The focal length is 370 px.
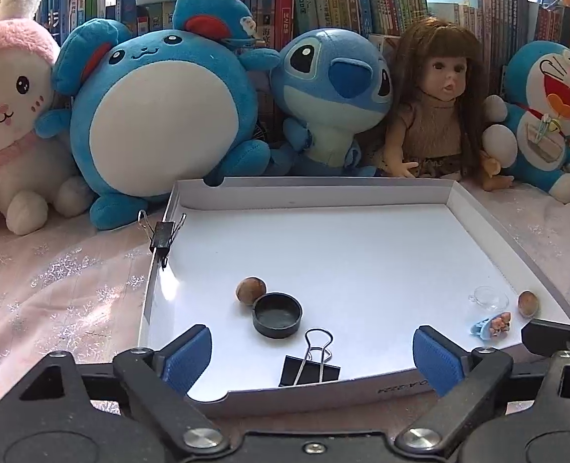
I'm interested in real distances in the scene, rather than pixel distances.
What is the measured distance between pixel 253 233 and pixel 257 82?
0.605ft

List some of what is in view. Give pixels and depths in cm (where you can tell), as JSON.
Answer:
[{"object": "black binder clip", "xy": [309, 369], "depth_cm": 20.2}, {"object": "pink snowflake-print cloth", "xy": [17, 285], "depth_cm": 26.6}, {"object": "black round cap", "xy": [277, 315], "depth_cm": 24.8}, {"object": "brown nut", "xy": [250, 291], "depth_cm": 24.9}, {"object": "white tray", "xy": [506, 245], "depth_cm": 29.6}, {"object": "clear small dish", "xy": [490, 298]}]

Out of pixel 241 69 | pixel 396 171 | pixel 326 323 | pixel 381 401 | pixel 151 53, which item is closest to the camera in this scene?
pixel 381 401

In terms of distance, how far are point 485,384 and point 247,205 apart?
1.018ft

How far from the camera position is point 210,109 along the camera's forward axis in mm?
332

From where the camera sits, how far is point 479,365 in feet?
0.274

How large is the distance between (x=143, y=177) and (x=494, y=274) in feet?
1.111

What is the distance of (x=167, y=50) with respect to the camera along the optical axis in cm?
31.8

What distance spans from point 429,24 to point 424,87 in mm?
81

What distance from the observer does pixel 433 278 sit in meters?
0.293

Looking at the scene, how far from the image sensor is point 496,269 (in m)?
0.303

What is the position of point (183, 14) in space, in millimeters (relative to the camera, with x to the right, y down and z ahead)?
(-112, -229, 337)

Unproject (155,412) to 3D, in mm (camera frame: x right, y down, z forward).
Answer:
(-27, 36, 66)

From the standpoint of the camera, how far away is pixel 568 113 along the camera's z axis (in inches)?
16.12

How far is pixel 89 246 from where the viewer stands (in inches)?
12.32

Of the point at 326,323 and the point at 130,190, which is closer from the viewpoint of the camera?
the point at 326,323

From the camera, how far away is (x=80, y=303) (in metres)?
0.250

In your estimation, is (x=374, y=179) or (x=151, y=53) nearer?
(x=151, y=53)
